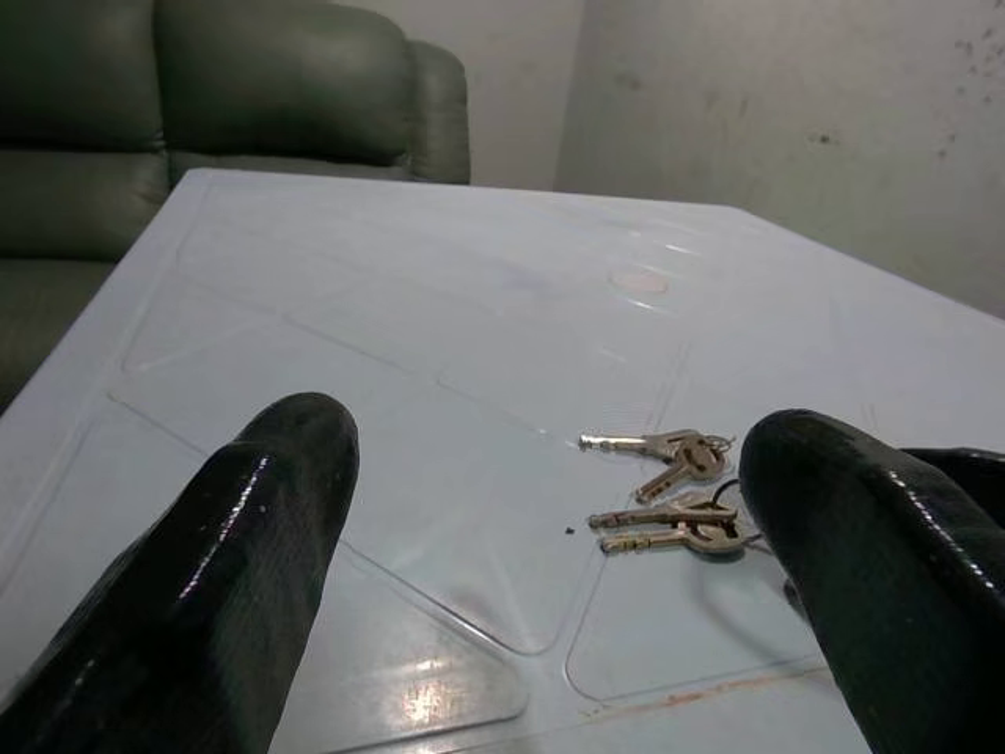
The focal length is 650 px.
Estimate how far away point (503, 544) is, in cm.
21.6
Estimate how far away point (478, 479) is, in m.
0.248
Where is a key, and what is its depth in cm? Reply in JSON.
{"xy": [707, 538], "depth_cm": 22.8}
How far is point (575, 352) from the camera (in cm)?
38.2
